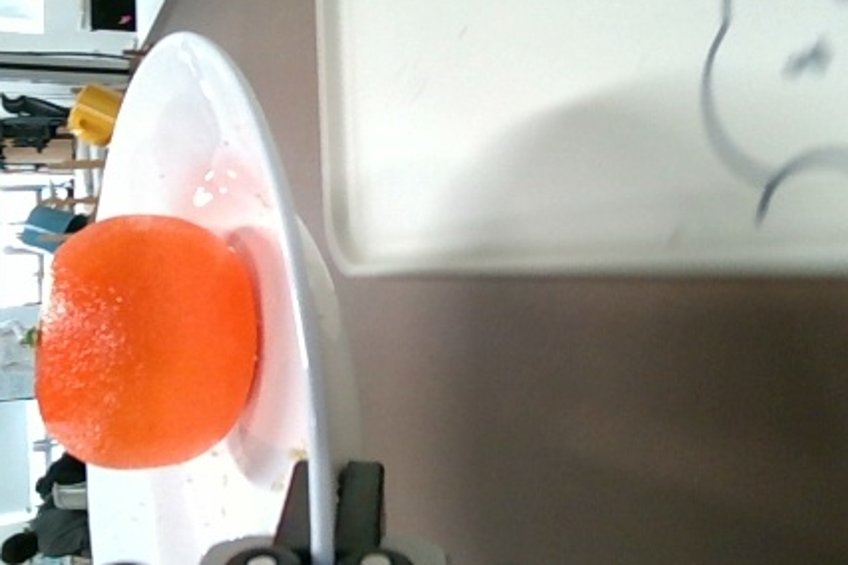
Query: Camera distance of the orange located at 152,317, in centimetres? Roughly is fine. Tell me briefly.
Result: The range from the camera to the orange located at 152,317 is 19 centimetres.
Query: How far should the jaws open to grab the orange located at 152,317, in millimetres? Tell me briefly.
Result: From the image, the width of the orange located at 152,317 is estimated at 56 millimetres.
